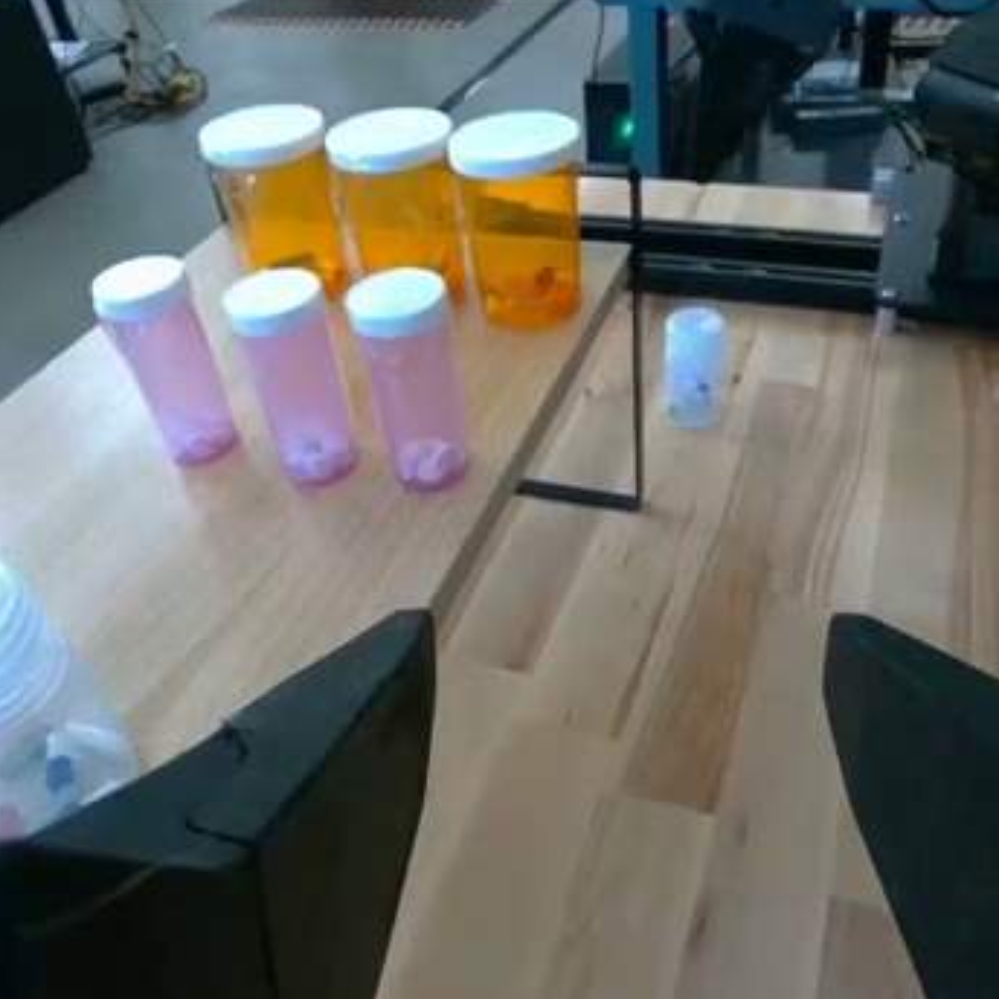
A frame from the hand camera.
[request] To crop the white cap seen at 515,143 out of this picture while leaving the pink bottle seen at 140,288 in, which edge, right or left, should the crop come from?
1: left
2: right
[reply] 2
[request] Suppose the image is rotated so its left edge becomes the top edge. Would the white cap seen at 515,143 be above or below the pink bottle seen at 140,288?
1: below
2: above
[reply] 1
